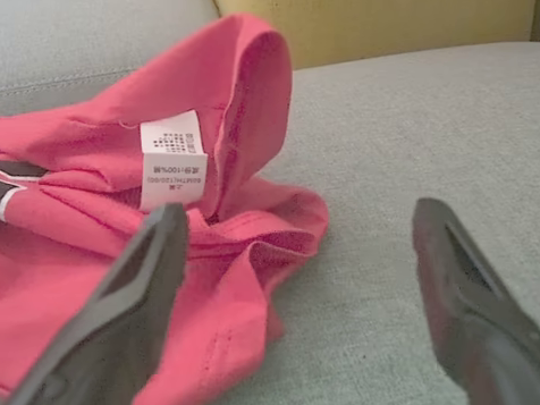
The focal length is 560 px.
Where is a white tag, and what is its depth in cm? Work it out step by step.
Position in the image: (173, 182)
Opposite edges: (145, 160), (206, 160)
Size in pixels = 206 - 145 = 61 px
Real size ≈ 2.5 cm
Depth = focal length × real size / size in pixels = 560 × 2.5 / 61 = 23.0 cm
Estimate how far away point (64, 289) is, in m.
0.217
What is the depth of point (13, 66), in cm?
58.1
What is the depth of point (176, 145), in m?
0.234
